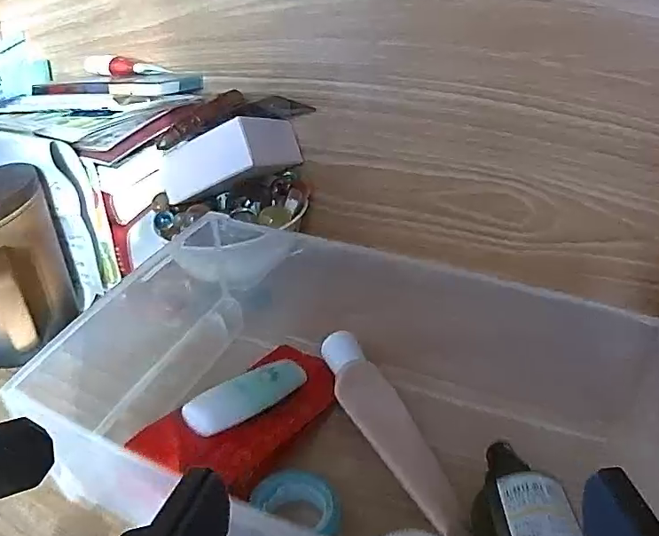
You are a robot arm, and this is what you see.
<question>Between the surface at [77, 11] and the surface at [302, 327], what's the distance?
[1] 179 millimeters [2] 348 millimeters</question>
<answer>[2] 348 millimeters</answer>
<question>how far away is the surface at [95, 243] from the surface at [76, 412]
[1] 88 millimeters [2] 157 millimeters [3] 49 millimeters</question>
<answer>[2] 157 millimeters</answer>
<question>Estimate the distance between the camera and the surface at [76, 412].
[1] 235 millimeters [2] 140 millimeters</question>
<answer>[1] 235 millimeters</answer>
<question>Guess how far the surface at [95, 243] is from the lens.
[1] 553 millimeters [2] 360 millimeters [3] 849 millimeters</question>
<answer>[2] 360 millimeters</answer>
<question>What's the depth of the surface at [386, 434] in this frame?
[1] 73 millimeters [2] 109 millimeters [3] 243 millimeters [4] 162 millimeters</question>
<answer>[3] 243 millimeters</answer>
